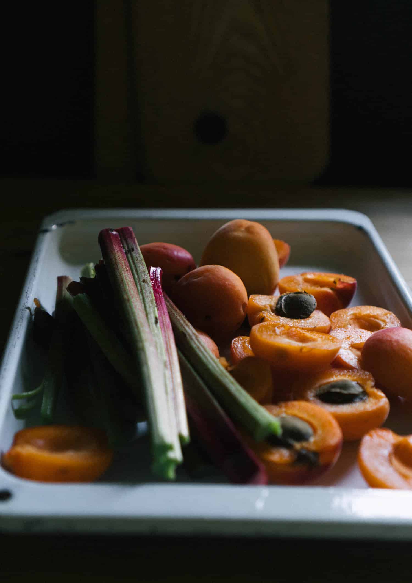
1. Distance of the whole apricot at pixel 245,254 from the lens?
1: 385 millimetres
2: 582 millimetres
2
2. What's the distance to the green rhubarb stalk at pixel 142,355 from the camera position?
1: 447 millimetres
2: 856 millimetres
3: 122 millimetres
4: 234 millimetres
1
3. Checking: how far is the halved apricot at pixel 300,443 from my camera right now?
1: 428 millimetres
2: 226 millimetres
1
4. how far past the spot at 168,354 is the spot at 144,218, depth-wise
1: 118 millimetres
2: 206 millimetres
2
5. Is the separation between the spot at 266,272 and the camera under 300 millimetres?
1: No
2: Yes
1
